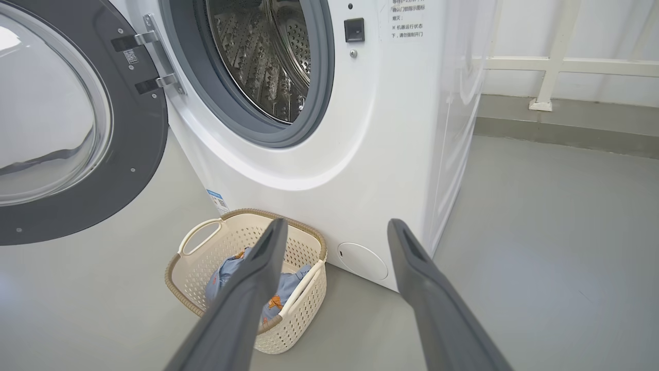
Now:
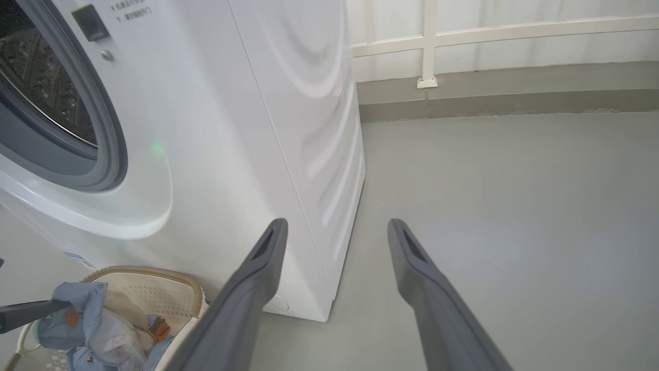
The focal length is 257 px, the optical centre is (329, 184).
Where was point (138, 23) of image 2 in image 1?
[406, 41]
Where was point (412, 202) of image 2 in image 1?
[507, 219]
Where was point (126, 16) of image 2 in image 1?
[401, 34]
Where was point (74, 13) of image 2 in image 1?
[345, 21]
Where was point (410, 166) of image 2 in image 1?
[509, 184]
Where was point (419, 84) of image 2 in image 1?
[532, 105]
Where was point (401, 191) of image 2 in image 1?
[497, 206]
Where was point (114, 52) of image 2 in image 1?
[361, 53]
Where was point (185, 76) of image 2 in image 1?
[421, 79]
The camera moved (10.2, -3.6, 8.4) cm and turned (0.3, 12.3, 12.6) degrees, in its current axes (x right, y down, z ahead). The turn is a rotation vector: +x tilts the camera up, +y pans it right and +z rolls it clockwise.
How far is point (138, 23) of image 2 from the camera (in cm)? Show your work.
Match in image 1: (406, 41)
Lens distortion: too large to triangulate
Estimated depth ≈ 14.5 cm
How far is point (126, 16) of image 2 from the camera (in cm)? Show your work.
Match in image 1: (401, 34)
Lens distortion: too large to triangulate
Estimated depth ≈ 14.4 cm
